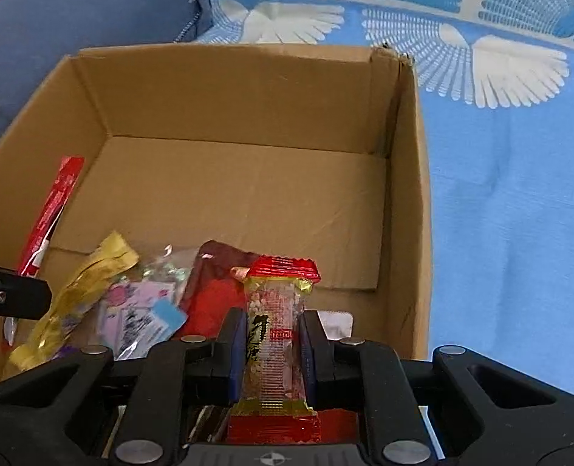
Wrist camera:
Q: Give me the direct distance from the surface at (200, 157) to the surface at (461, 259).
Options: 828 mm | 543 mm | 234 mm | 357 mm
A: 234 mm
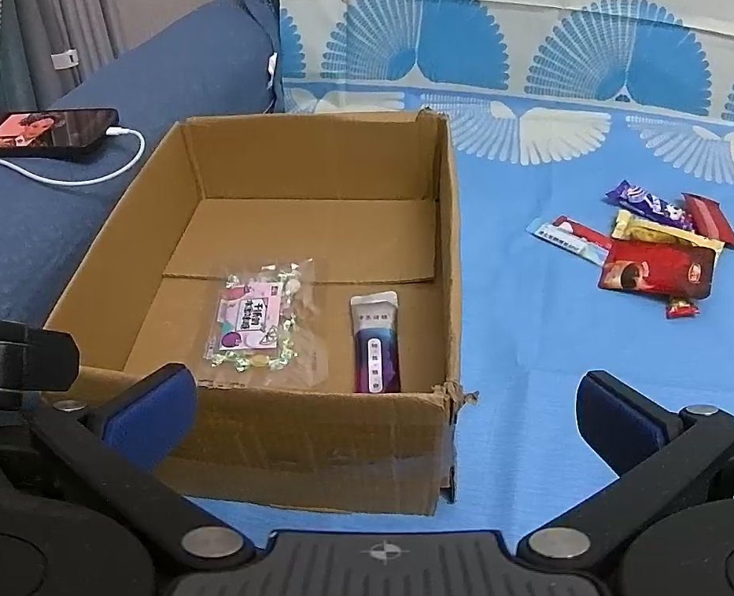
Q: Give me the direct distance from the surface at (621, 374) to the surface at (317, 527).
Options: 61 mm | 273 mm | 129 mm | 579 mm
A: 273 mm
